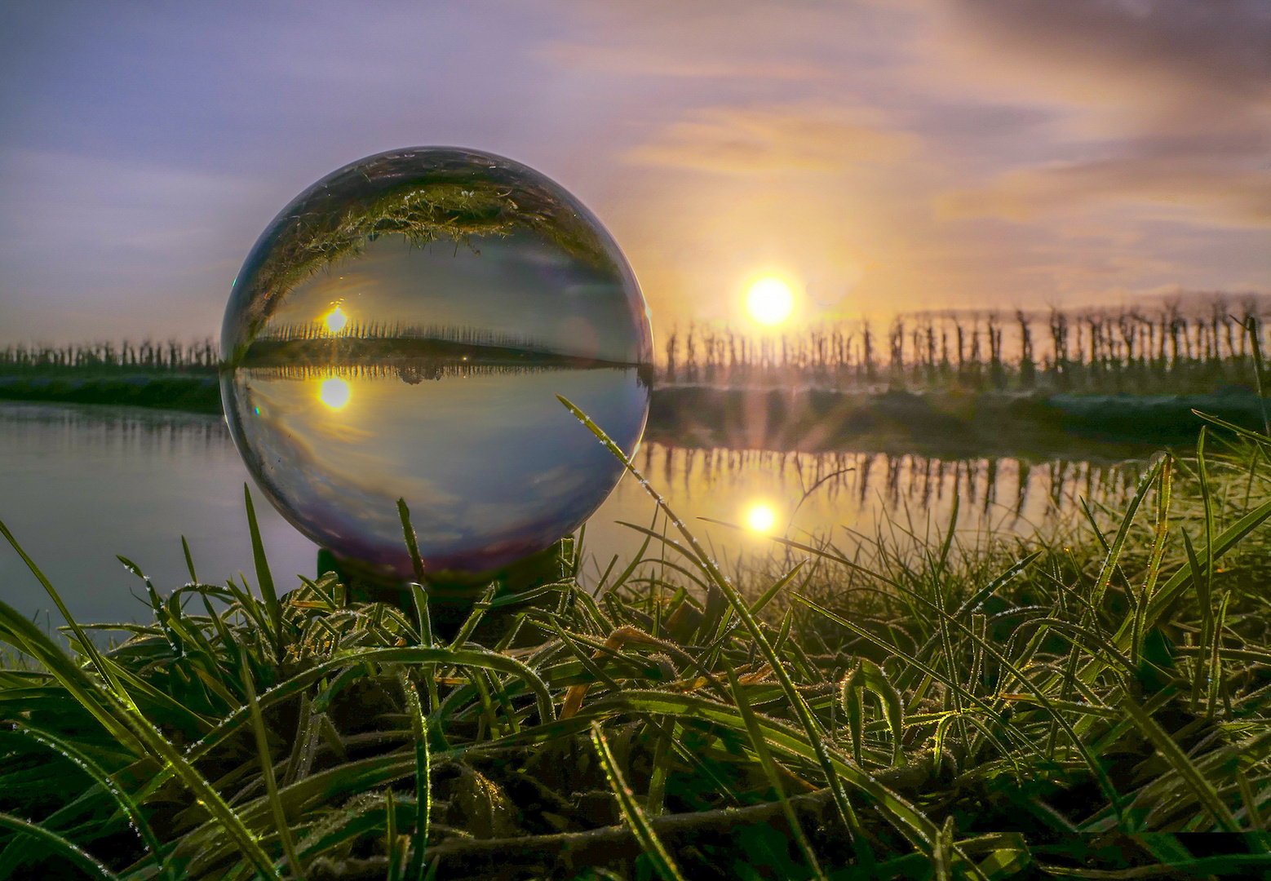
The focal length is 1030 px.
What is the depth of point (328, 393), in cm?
18.3
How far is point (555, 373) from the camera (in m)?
0.186
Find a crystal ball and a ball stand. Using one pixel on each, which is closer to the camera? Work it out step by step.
Crystal ball: at (435, 361), depth ~ 18.0 cm
Ball stand: at (460, 590), depth ~ 20.5 cm
Compare the depths: 18.0 < 20.5
Closer to the camera: crystal ball
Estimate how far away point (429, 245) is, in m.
0.181
